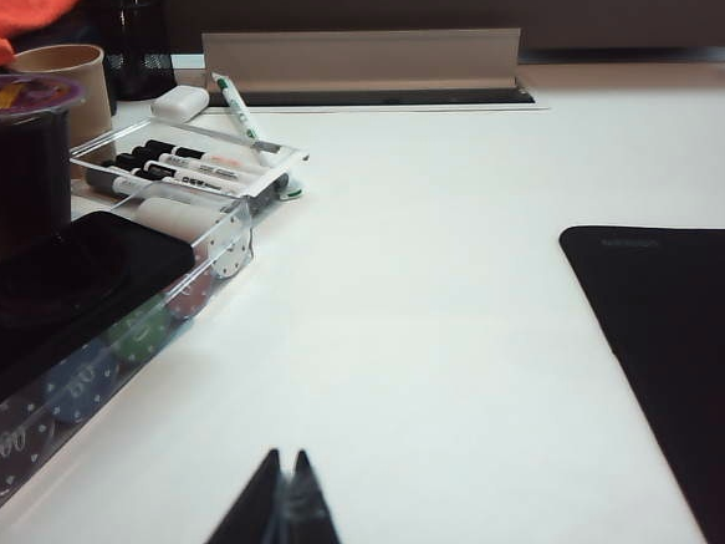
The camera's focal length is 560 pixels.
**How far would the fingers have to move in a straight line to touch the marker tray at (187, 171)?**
14.2 inches

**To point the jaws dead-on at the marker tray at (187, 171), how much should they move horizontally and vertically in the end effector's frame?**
4.3 inches to the left, 3.1 inches down

